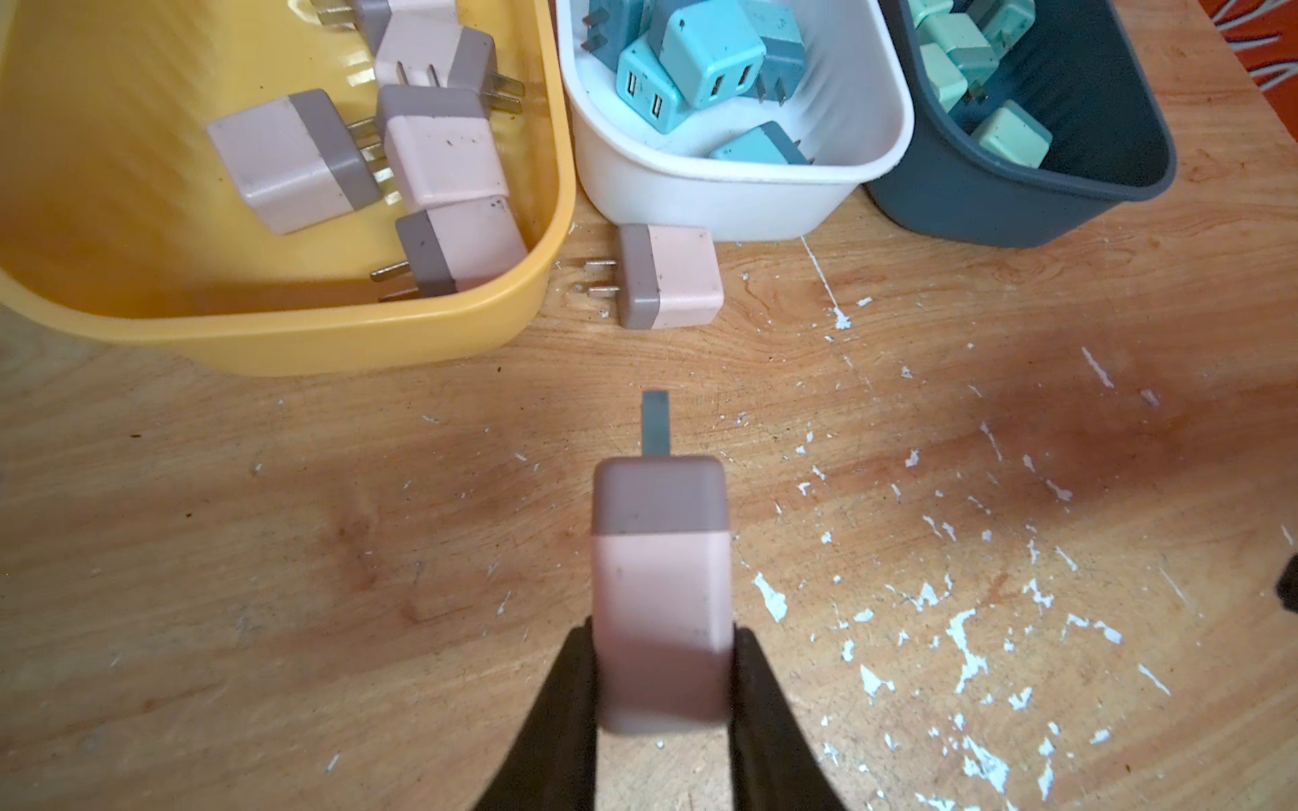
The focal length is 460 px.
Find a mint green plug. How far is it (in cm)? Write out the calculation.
Position in the image: (1011, 133)
Opposite edges: (988, 116), (1042, 160)
Span in pixels = √((1042 − 988)² + (160 − 116)²) = 70 px
Physical span ≈ 4.2 cm
Distance from the camera = focal length × physical span ÷ span in pixels = 460 × 4.2 ÷ 70 = 27.6 cm
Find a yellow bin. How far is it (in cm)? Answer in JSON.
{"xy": [142, 257], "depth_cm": 16.2}
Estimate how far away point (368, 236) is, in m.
0.205
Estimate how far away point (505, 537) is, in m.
0.181
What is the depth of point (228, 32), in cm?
21.7
